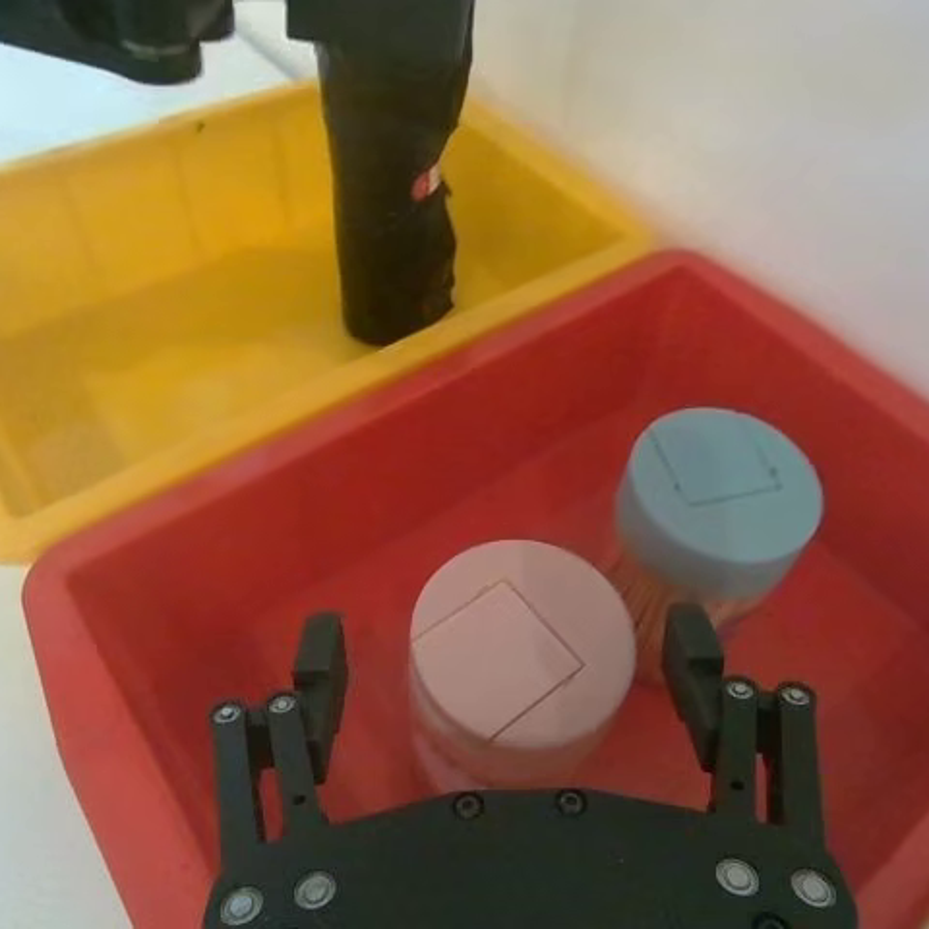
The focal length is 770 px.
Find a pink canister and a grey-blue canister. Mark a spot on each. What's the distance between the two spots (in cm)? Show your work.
Pink canister: pixel (523, 647), depth ≈ 16.5 cm
Grey-blue canister: pixel (717, 492), depth ≈ 19.4 cm
Gap in the image plane ≈ 6.1 cm
Depth gap = 19.4 - 16.5 = 2.9 cm
Total distance = sqrt(gap in the image plane^2 + depth gap^2) = sqrt(6.1^2 + 2.9^2) = 6.8 cm
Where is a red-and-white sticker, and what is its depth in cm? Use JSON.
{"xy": [424, 186], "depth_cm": 28.6}
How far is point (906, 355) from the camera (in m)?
0.252
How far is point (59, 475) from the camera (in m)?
0.287
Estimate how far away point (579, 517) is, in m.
0.286
